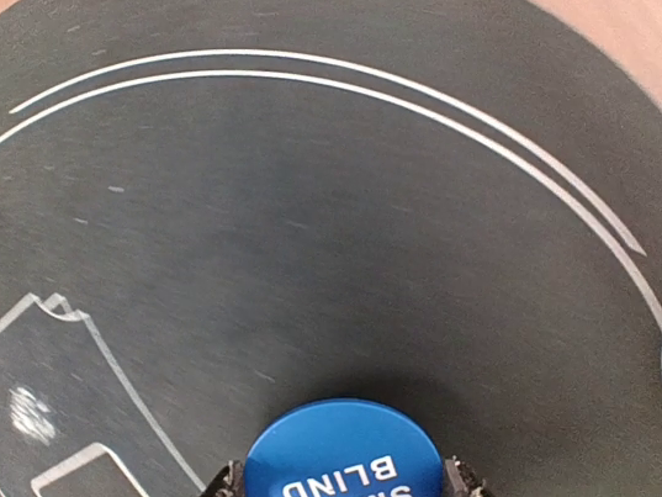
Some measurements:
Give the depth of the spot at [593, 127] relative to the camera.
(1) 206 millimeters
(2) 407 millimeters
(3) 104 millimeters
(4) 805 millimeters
3
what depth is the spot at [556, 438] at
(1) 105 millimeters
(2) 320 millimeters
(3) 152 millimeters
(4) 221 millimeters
1
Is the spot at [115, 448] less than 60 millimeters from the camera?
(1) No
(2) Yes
1
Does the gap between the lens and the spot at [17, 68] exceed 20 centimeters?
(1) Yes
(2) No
2
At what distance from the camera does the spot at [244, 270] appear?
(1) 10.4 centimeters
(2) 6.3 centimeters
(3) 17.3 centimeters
1
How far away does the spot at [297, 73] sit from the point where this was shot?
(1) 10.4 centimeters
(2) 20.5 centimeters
1
